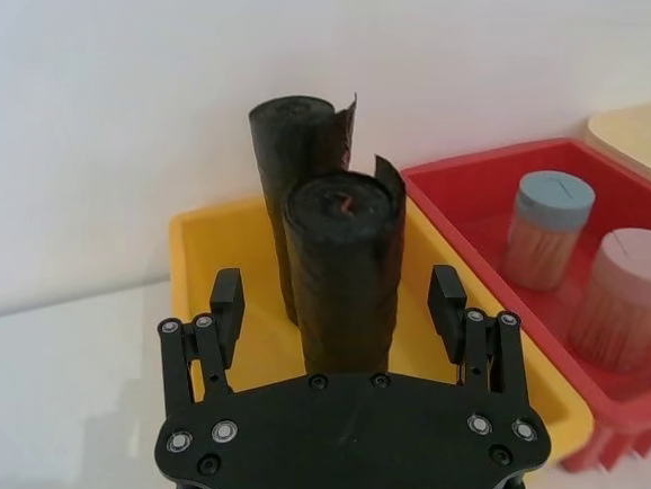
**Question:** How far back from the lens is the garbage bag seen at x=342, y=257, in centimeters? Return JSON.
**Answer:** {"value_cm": 15.5}

